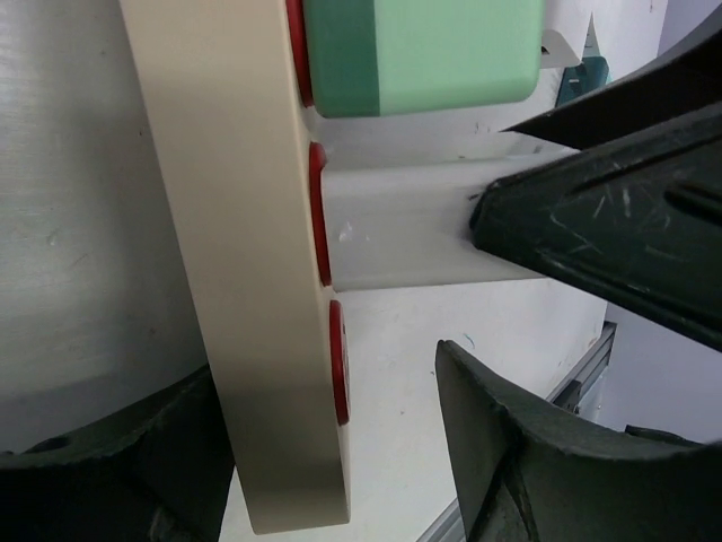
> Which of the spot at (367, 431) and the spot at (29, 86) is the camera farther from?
The spot at (367, 431).
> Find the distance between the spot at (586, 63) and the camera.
Roughly 31.5 cm.
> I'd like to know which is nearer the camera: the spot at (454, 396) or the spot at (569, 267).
The spot at (569, 267).
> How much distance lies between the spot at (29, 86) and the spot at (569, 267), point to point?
Roughly 11.6 cm.
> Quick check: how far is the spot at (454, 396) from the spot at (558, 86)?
Roughly 27.5 cm.
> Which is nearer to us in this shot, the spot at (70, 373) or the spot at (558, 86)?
The spot at (70, 373).
